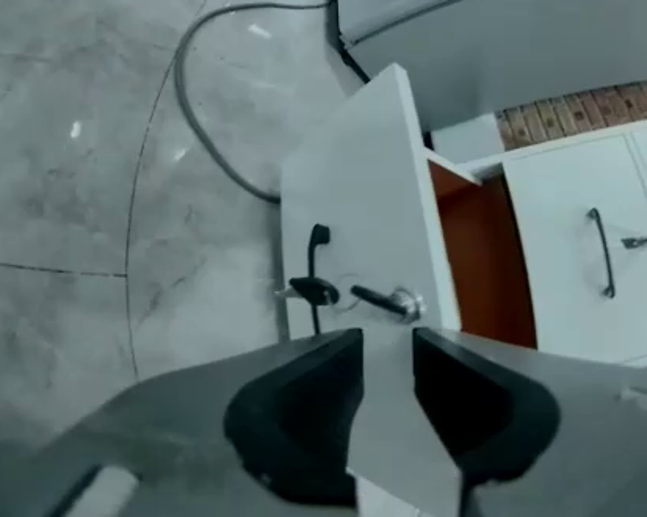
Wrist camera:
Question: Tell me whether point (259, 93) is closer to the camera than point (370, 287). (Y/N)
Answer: N

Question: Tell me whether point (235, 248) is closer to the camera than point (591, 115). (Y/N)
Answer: Y

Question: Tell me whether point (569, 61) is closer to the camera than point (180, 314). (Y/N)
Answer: N

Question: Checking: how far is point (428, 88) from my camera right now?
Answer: It's roughly 50.0cm from the lens.

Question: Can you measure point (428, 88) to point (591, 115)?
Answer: It's about 62.9cm.

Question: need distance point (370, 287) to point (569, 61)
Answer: roughly 81.7cm

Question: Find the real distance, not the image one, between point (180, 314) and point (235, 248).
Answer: approx 7.8cm

